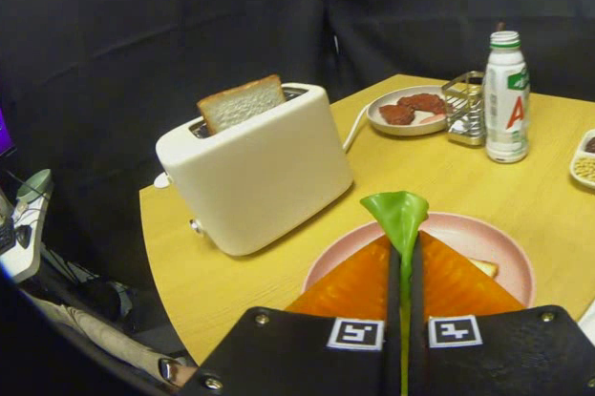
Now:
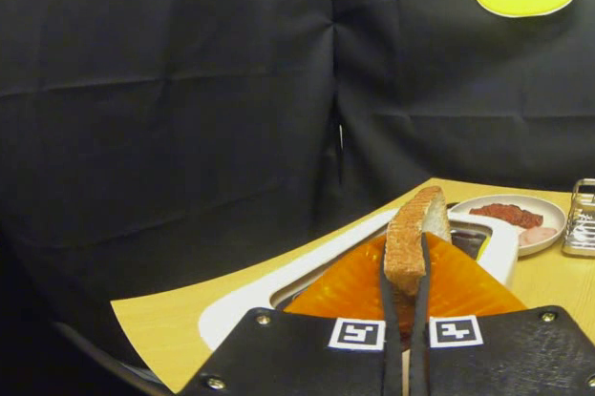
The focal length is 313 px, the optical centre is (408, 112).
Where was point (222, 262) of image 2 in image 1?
hidden
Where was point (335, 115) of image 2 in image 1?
[328, 28]
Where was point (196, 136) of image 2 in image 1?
[212, 63]
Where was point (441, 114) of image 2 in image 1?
[404, 22]
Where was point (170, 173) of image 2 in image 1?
[195, 93]
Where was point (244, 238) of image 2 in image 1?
hidden
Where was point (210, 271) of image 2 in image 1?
hidden
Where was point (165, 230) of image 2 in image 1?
hidden
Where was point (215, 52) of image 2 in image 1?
out of view
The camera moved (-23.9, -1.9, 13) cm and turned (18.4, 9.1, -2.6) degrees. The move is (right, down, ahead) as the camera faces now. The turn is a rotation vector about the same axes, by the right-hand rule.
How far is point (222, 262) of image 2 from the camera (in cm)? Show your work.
In image 1: hidden, so can't triangulate
Estimated depth ≈ 62.8 cm
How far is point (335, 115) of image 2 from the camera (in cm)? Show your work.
In image 1: (328, 28)
Lens distortion: too large to triangulate
Estimated depth ≈ 100.4 cm
